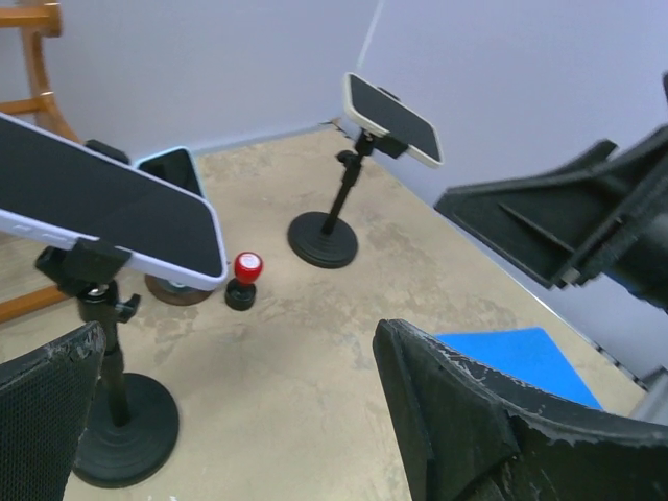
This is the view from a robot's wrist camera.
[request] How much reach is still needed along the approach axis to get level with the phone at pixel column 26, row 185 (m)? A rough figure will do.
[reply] 0.09
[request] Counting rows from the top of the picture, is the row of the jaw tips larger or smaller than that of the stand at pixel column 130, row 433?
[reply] smaller
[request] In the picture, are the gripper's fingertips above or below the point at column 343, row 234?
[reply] below
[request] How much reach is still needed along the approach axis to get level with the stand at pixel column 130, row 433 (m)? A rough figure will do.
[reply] 0.08
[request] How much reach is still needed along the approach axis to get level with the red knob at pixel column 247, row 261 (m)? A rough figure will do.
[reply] 0.27
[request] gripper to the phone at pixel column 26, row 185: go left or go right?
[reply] left
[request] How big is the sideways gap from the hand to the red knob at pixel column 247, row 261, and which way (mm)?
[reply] left 20
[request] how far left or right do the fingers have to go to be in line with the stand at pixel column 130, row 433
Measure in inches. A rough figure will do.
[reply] left 5
